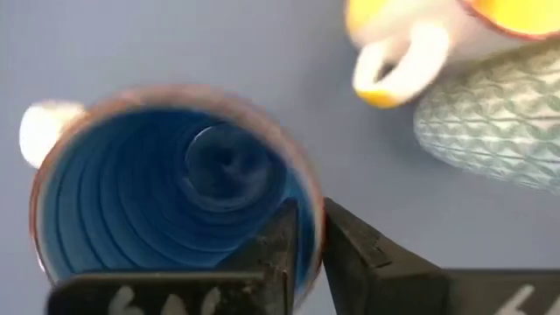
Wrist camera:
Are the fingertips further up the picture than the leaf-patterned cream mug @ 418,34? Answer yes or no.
No.
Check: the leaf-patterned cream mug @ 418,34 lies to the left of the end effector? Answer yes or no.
no
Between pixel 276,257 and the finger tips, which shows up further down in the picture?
Pixel 276,257.
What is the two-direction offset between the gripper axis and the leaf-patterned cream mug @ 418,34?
4.7 centimetres right, 6.5 centimetres up.
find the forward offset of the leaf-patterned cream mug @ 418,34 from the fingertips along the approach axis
3.4 centimetres forward.
